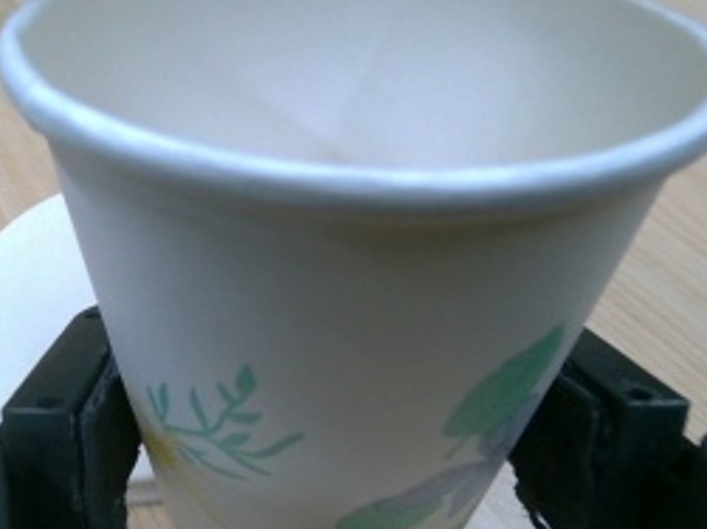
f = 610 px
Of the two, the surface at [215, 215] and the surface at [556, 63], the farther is the surface at [556, 63].
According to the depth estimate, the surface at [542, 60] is 8.5 cm from the camera.
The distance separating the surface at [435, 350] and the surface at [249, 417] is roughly 1.9 cm.
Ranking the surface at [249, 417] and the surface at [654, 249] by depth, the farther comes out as the surface at [654, 249].
